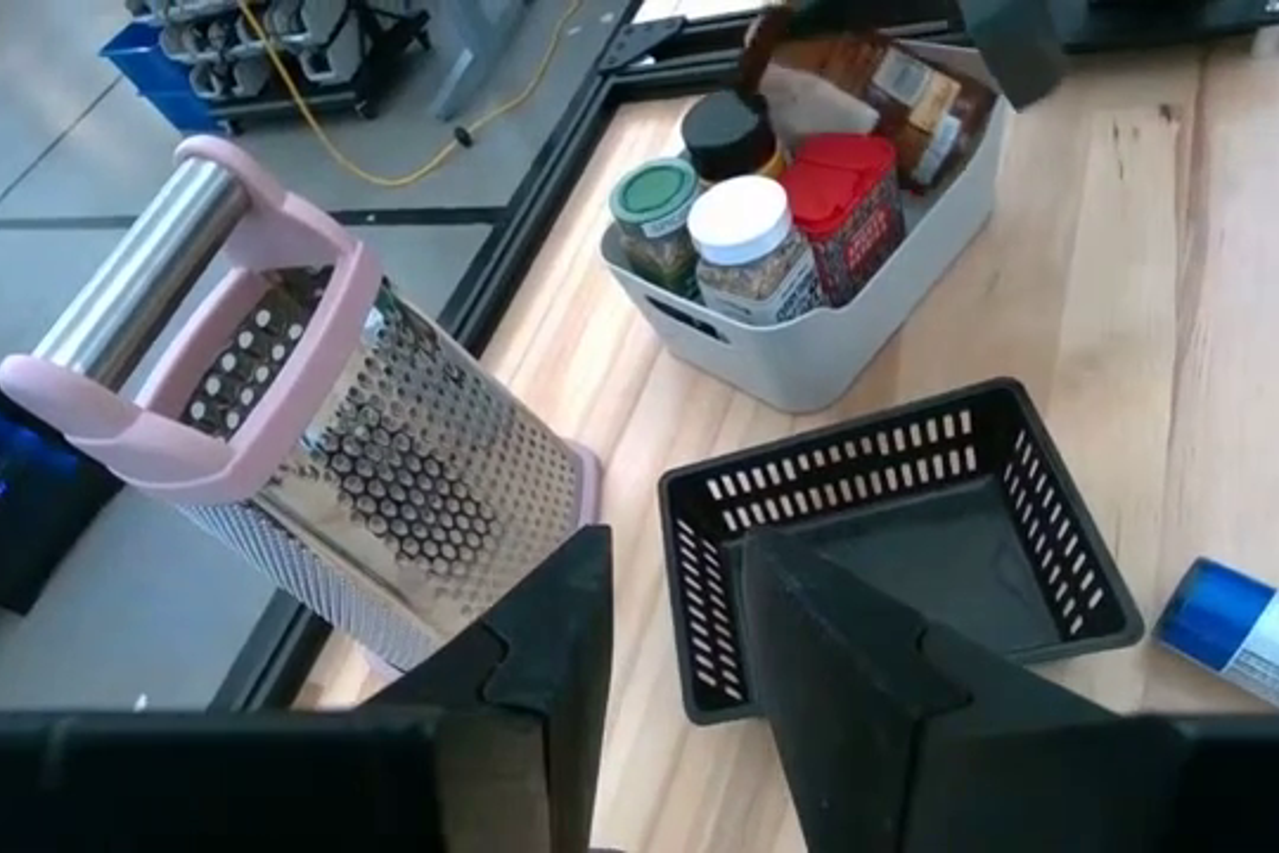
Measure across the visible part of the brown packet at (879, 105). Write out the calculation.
Real span ≈ 12.8 cm
Edge pixels: (741, 57), (976, 139)
Span in pixels = √((976 − 741)² + (139 − 57)²) = 249 px
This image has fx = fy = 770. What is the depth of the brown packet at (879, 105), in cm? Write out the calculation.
Depth = focal length × real span ÷ span in pixels = 770 × 12.8 ÷ 249 = 39.6 cm
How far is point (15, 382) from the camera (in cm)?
22.3
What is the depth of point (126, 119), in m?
3.613
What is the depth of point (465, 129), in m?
2.439
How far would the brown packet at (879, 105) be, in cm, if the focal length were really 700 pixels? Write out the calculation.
Depth = focal length × real span ÷ span in pixels = 700 × 12.8 ÷ 249 = 36.0 cm
